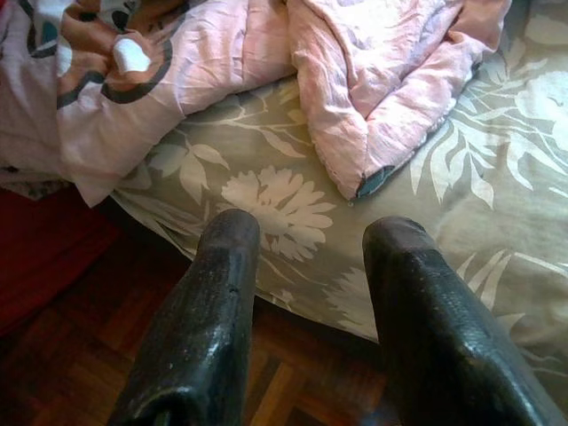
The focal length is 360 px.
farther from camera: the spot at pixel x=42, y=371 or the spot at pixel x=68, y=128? spot at pixel x=42, y=371
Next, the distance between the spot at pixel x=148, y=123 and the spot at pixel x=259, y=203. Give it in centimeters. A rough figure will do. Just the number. 12
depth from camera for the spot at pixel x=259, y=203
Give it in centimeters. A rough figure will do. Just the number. 33
